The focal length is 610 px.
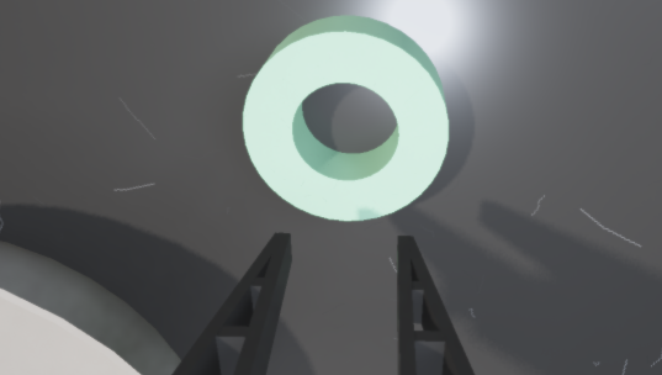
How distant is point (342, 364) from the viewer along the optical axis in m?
0.253

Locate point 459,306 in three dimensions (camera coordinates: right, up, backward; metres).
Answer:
(0.050, -0.046, -0.231)

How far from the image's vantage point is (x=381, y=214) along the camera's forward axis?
0.193 metres

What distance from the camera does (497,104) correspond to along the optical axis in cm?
19.0

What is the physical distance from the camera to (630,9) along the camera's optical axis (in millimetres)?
171

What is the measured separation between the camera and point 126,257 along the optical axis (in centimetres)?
23.7

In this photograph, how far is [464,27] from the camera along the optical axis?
0.589 feet

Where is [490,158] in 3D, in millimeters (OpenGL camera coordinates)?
(53, 10, -200)

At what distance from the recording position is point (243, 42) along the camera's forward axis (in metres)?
0.190

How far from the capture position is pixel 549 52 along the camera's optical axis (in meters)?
0.180

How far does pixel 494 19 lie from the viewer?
17.7cm
